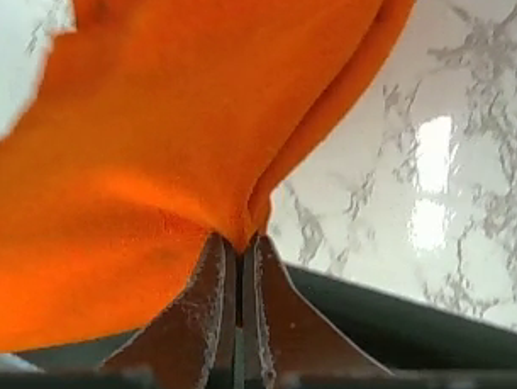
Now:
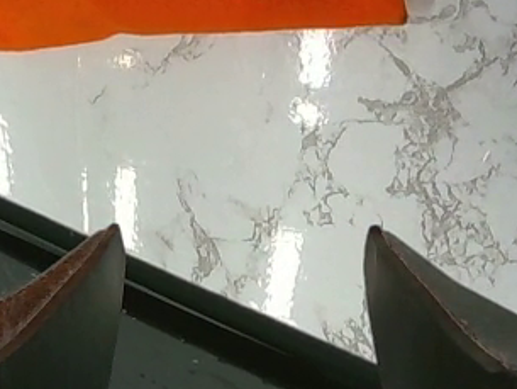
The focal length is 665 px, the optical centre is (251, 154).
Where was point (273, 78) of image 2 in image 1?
hidden
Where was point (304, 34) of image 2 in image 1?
hidden
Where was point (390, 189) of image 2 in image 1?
[467, 130]
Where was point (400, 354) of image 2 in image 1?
on the gripper
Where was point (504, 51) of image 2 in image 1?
out of view
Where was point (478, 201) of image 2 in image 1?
out of view
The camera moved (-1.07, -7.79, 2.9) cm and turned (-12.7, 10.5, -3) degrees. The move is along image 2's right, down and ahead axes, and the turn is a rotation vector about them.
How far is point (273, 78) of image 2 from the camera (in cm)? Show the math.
Same point in image 1: hidden, so can't triangulate
Depth ≈ 24.2 cm
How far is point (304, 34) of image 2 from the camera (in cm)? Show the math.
Same point in image 1: hidden, so can't triangulate
Depth ≈ 22.9 cm
